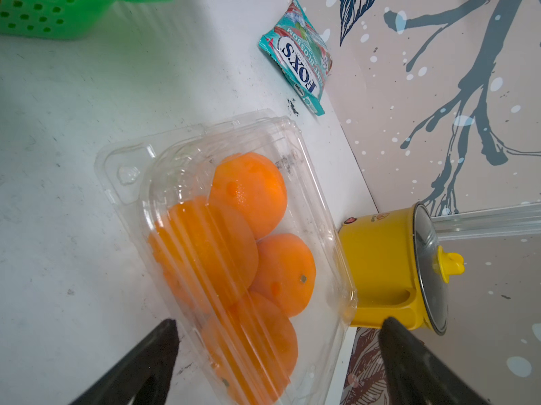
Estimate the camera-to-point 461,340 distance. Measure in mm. ~338 mm.
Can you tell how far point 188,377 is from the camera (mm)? ~181 mm.
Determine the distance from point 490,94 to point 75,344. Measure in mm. ~596 mm.
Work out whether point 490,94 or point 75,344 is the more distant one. Point 490,94.
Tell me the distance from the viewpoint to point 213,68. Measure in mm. ~252 mm.
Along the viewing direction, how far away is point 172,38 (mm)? ~221 mm.
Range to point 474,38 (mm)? ~344 mm.
